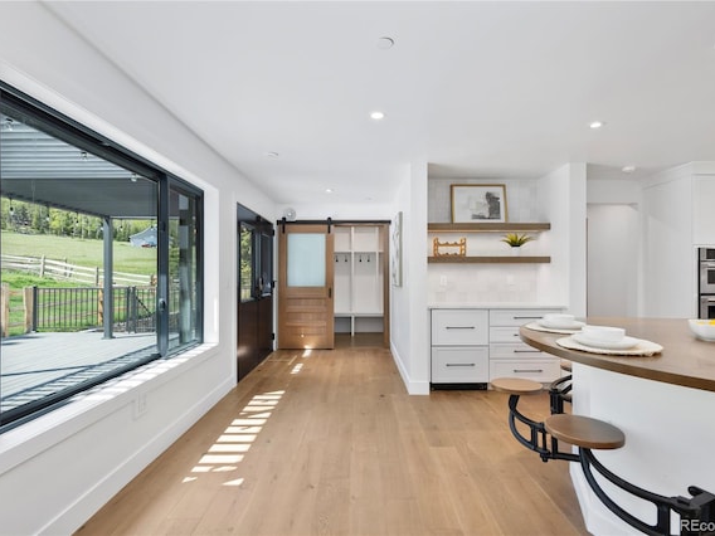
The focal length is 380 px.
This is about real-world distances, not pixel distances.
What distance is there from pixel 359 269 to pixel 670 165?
15.3 ft

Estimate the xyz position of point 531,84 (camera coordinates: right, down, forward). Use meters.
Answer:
(1.05, -1.11, 2.30)

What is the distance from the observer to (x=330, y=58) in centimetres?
200

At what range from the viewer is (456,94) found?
244cm

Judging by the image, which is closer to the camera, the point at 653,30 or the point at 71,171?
the point at 653,30

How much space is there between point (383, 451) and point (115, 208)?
2.40 meters

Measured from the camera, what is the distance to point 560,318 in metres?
1.90

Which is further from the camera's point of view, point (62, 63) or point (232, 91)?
point (232, 91)

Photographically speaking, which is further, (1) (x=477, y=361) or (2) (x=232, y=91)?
(1) (x=477, y=361)

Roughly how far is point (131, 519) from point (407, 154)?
335 cm

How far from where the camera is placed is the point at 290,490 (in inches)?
85.3

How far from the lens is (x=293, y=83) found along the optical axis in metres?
2.27

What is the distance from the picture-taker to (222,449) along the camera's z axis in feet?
8.78

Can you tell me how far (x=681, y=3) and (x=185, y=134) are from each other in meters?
2.99

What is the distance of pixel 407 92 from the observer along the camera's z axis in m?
2.39

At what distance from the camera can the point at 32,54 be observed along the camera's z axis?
61.5 inches

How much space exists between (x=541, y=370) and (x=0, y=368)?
4253 mm

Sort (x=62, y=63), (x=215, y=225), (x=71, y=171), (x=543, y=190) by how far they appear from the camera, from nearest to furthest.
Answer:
(x=62, y=63), (x=71, y=171), (x=215, y=225), (x=543, y=190)

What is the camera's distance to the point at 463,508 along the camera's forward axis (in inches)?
78.6

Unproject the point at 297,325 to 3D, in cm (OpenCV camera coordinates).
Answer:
(-95, 91, 607)

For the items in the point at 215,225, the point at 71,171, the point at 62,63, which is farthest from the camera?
the point at 215,225

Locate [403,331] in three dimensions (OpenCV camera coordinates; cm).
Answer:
(56, 77, 461)

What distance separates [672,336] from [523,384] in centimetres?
75
